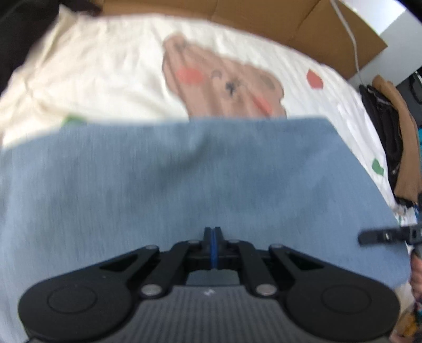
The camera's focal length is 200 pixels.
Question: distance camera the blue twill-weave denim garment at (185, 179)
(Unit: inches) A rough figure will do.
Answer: ~6 in

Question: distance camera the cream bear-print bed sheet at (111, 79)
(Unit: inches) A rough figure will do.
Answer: ~7 in

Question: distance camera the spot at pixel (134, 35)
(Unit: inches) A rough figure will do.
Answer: ~9 in

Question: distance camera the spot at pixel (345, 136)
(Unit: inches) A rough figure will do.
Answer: ~12 in

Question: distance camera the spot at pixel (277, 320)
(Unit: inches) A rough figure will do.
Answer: ~2 in

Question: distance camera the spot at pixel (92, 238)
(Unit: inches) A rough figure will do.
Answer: ~5 in

